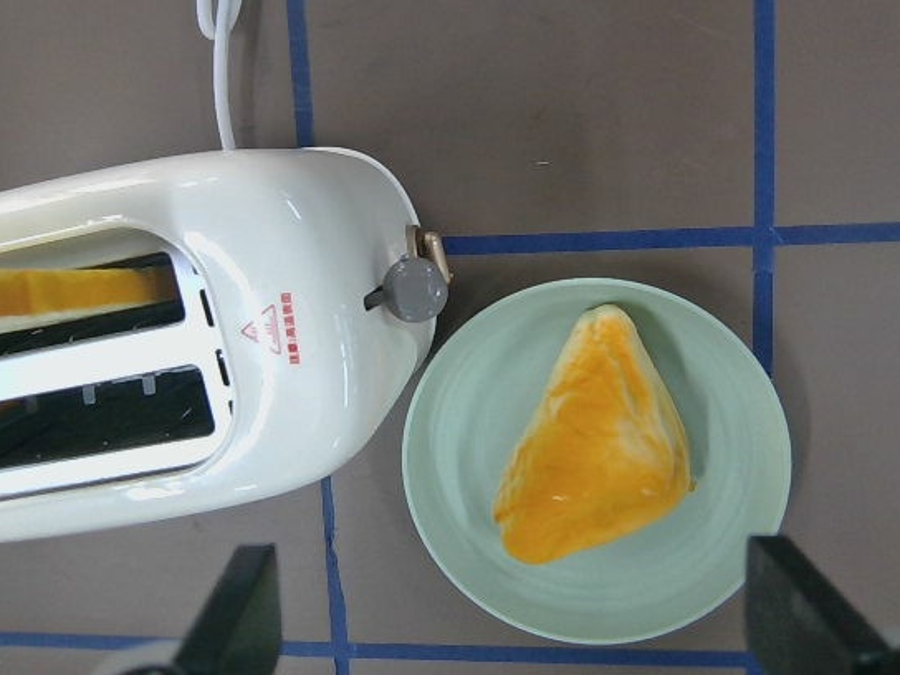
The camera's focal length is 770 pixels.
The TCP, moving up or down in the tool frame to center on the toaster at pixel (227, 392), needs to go 0.5 centimeters up.
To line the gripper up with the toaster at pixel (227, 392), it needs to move 9.1 centimeters to the left.
